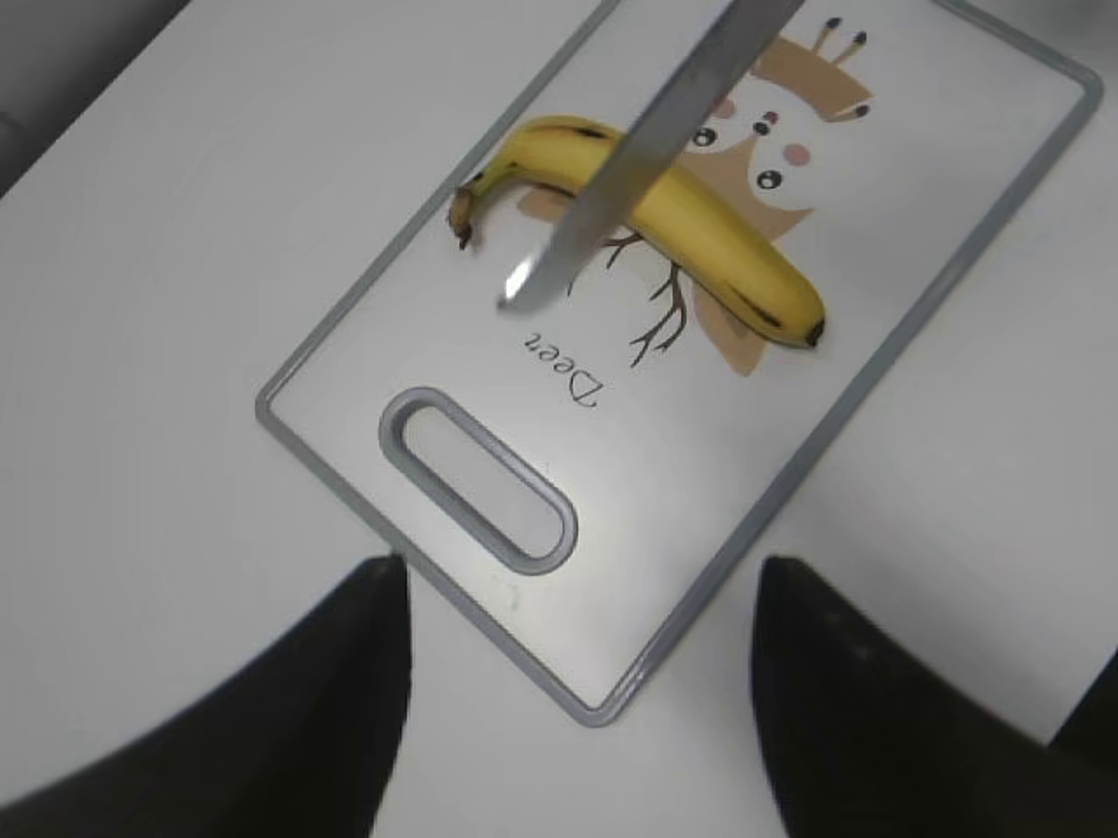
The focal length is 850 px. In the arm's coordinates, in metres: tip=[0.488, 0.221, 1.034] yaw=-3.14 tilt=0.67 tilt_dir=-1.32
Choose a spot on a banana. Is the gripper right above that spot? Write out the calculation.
Banana: at (556, 152)
Spot straight below the gripper: (683, 637)
Error right in the picture: about -0.051 m
Error up in the picture: about 0.214 m
Picture right, in the arm's axes = (cos(yaw), sin(yaw)) = (cos(-3.14), sin(-3.14)) = (-1.000, -0.002)
Picture up, in the arm's axes = (-sin(yaw), cos(yaw)) = (0.002, -1.000)
Move = error right * picture right + error up * picture up = -0.051 * (-1.000, -0.002) + 0.214 * (0.002, -1.000) = (0.051, -0.214) m
Goal = tip + move = (0.488, 0.221) + (0.051, -0.214) = (0.539, 0.007) m
Distance to move = sqrt(0.051^2 + (-0.214)^2) = 0.220 m
Lined up (within 0.02 m)? 0.220 >= 0.02, so no
